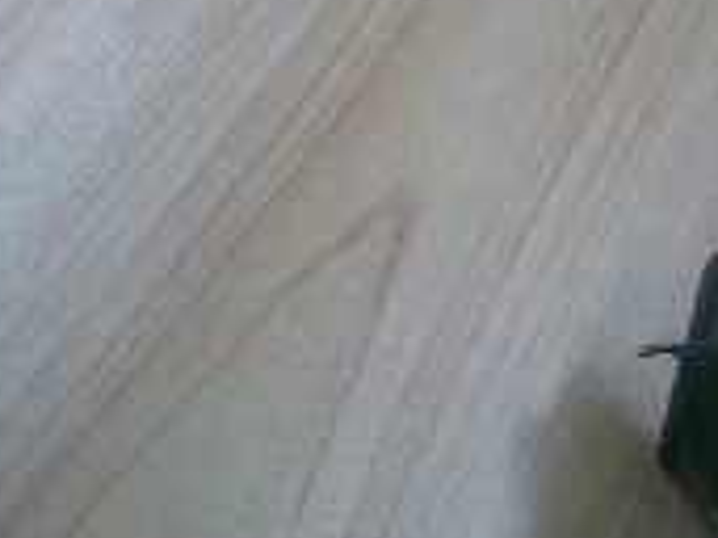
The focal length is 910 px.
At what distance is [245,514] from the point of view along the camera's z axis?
0.092 meters

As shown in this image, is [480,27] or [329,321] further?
[480,27]

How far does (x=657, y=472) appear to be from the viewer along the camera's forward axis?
104mm

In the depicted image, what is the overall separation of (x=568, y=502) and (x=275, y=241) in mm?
42

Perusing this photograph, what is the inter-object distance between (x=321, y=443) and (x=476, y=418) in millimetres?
17

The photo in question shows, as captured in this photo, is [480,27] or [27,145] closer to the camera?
[27,145]

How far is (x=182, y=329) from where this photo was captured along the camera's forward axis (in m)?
0.099

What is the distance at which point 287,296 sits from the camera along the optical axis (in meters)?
0.104

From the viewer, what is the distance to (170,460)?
0.305 ft

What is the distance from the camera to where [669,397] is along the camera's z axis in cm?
10.9

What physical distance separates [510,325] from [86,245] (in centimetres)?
4.9

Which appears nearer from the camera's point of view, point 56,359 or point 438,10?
point 56,359

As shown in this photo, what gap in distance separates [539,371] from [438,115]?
0.034 metres

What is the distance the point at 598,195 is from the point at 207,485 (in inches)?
2.31

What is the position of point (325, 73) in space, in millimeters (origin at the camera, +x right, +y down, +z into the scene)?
(-5, -25, 118)

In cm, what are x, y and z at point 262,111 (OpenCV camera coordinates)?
(-1.2, -1.9, 11.4)

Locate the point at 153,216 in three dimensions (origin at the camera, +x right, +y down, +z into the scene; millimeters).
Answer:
(-24, -6, 104)

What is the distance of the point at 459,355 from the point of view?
0.105 metres

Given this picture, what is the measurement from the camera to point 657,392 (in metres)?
0.108

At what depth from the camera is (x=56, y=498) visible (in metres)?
0.089
